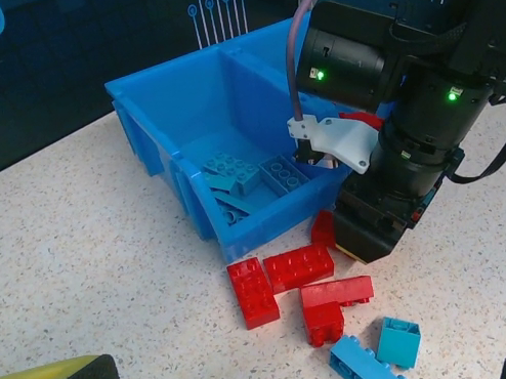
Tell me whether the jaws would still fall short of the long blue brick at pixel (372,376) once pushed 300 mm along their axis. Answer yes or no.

no

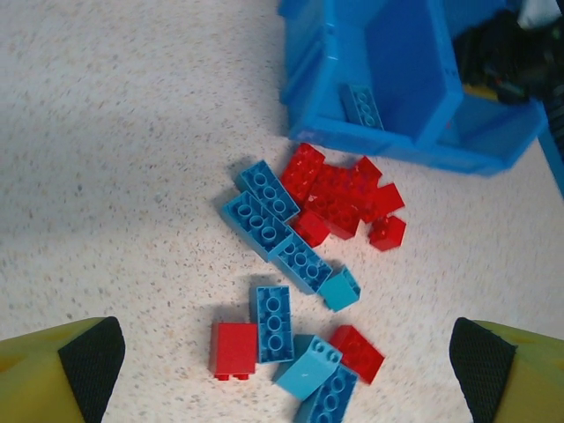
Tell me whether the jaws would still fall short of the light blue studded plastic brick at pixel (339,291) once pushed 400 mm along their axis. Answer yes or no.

no

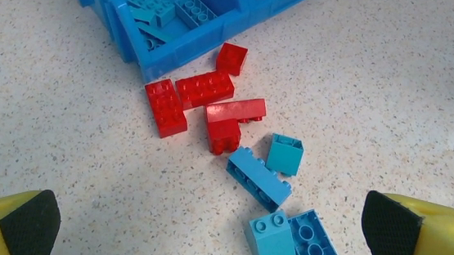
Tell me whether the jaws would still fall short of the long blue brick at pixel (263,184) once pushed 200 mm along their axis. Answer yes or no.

no

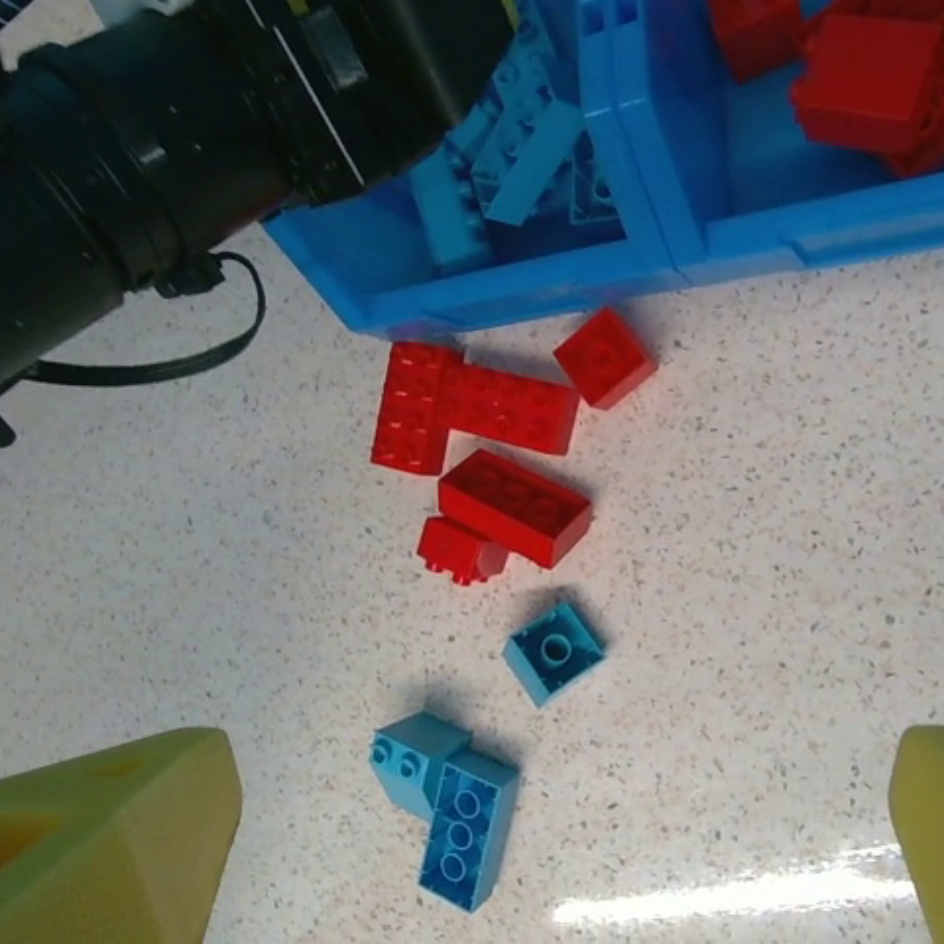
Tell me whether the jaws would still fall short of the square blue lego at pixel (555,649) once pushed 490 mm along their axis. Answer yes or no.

no

